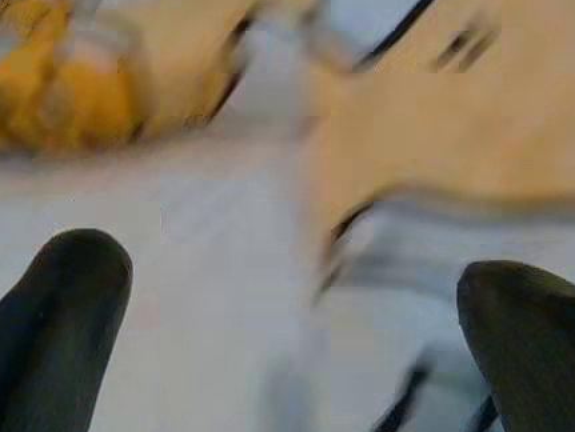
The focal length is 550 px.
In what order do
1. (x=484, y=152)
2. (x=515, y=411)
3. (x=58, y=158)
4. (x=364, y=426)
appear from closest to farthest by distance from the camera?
(x=515, y=411)
(x=364, y=426)
(x=484, y=152)
(x=58, y=158)

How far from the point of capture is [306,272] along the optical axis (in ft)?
0.747

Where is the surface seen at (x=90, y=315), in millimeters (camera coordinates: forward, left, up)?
(81, 30, -15)

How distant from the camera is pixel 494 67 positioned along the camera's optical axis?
0.241m

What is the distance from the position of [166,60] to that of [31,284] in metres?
0.227

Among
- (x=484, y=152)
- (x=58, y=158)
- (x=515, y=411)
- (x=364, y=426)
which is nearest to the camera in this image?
(x=515, y=411)

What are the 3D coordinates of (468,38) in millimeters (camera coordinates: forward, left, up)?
(249, -81, 79)

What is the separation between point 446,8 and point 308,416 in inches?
7.55

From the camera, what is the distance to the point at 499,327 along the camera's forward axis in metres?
0.092

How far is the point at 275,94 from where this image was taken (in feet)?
0.906

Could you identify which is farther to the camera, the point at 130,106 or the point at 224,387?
the point at 130,106

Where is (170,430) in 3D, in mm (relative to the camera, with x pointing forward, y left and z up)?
(200, 44, -81)

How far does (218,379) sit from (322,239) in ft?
0.242

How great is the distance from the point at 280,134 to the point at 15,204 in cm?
16.0

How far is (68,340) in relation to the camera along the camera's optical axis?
73 mm

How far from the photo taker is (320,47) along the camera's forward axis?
266 mm

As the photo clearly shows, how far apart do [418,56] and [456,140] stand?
0.150 ft

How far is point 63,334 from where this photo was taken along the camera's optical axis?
71 mm

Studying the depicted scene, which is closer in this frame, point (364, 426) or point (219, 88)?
point (364, 426)

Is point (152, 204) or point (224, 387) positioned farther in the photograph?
point (152, 204)

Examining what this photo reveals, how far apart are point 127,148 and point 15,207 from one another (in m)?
0.076

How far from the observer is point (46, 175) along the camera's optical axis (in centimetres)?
31.0

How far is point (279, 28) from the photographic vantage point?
0.904ft
